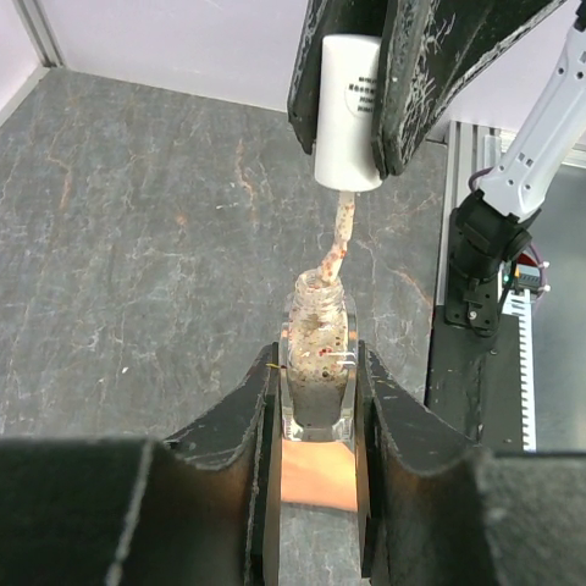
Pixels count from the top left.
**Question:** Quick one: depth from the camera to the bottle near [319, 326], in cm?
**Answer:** 12.2 cm.

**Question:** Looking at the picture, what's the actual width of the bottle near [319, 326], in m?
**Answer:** 0.020 m.

